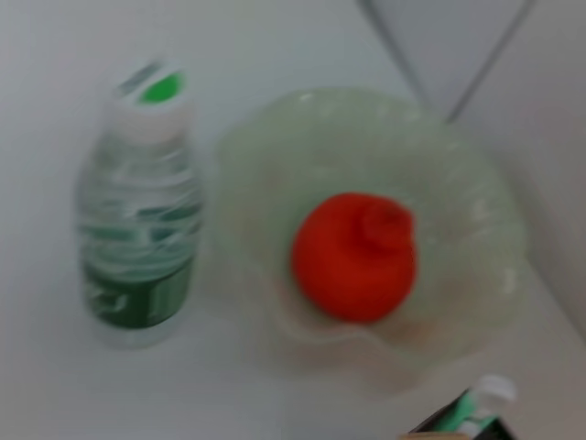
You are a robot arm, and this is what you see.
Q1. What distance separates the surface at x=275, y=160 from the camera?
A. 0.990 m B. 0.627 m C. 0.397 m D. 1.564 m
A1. C. 0.397 m

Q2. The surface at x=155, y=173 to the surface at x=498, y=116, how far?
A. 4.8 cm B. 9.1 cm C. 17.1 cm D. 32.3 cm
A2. D. 32.3 cm

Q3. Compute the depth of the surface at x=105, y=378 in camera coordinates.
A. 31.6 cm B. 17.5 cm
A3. A. 31.6 cm

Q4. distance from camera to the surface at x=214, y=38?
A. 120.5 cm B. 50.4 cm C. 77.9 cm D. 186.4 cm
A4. B. 50.4 cm

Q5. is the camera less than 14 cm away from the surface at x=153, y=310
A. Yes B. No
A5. B. No

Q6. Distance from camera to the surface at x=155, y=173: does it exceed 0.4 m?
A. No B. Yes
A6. A. No

